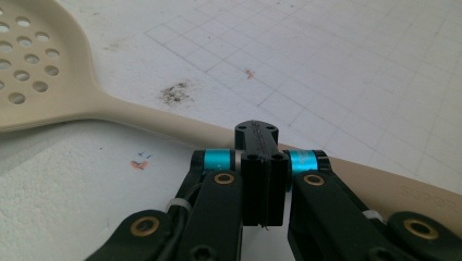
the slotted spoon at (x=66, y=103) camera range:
13 centimeters
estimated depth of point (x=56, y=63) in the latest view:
15 centimeters
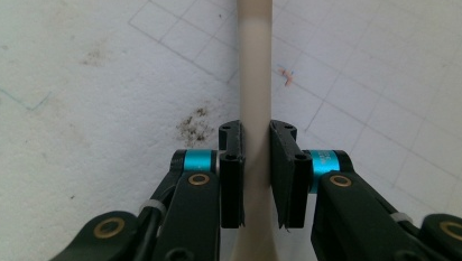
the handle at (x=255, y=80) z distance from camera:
10 centimeters
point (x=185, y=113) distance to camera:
13 centimeters
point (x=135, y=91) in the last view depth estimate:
13 centimeters
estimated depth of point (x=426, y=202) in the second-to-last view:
9 centimeters
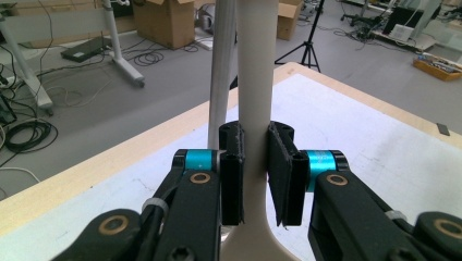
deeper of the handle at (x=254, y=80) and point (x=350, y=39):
Point (x=350, y=39)
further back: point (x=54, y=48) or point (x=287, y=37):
Point (x=287, y=37)
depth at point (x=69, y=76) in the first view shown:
15 centimeters
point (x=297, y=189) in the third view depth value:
8 centimeters
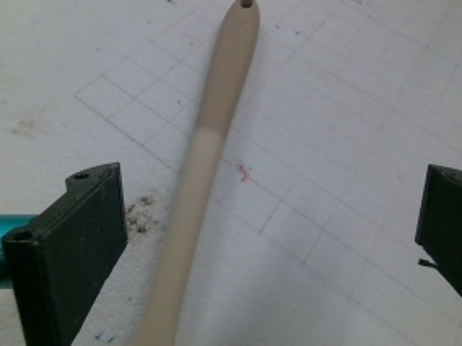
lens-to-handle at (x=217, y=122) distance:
18 centimeters
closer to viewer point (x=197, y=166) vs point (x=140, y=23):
Point (x=197, y=166)
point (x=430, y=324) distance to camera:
16 centimeters
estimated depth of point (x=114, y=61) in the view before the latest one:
194 centimeters
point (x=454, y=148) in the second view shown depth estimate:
12 centimeters
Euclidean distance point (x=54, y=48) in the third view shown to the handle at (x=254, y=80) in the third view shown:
255 centimeters
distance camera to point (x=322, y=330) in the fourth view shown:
15 centimeters
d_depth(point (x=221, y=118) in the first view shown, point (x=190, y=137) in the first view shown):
4 centimeters
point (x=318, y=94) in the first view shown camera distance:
17 centimeters
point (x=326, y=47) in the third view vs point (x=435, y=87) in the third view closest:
Point (x=435, y=87) in the third view
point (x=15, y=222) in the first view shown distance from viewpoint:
10 centimeters
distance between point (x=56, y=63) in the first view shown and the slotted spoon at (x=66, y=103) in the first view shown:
4 centimeters
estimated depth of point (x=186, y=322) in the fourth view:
14 centimeters
